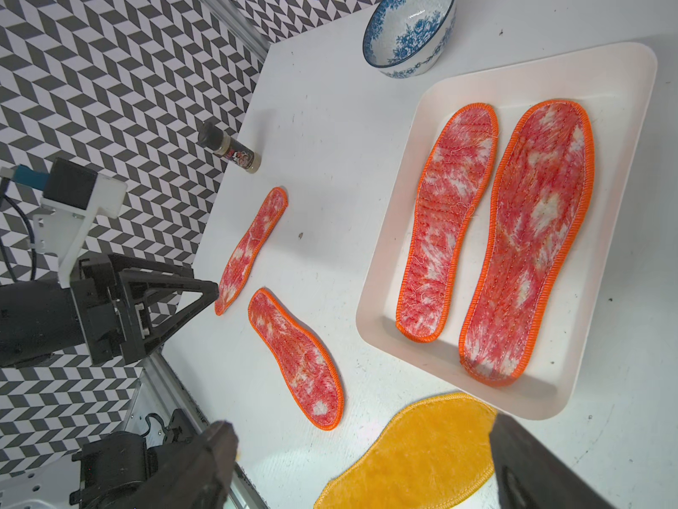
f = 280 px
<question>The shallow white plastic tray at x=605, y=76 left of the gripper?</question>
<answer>Nope.</answer>
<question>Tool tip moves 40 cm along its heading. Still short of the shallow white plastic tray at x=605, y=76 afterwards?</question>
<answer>Nope.</answer>
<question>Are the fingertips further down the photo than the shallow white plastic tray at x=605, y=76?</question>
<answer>Yep.</answer>
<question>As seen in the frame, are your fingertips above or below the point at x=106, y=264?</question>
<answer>Below.</answer>
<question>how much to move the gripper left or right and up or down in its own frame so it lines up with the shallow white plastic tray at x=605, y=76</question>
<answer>Right by 21.5 cm / up by 11.4 cm.</answer>
